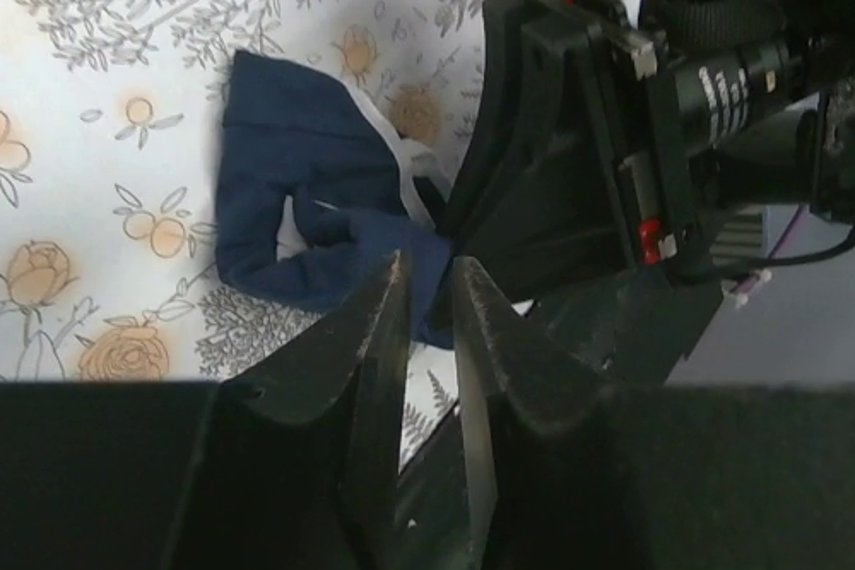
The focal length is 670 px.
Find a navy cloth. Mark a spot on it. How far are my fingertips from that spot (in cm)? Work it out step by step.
Where the fingertips would meet: at (430, 269), depth ≈ 14.9 cm
Navy cloth: at (300, 142), depth ≈ 23.5 cm
Ahead = object depth - fingertip depth = 23.5 - 14.9 = 8.6 cm
Right of the fingertips ≈ -4.6 cm
Down from the fingertips ≈ -3.4 cm
Straight-line distance = √(ahead² + right² + down²) = √(8.6² + (-4.6)² + (-3.4)²) = 10.3 cm
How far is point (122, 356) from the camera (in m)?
0.210
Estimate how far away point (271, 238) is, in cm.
23.3
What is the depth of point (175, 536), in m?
0.029
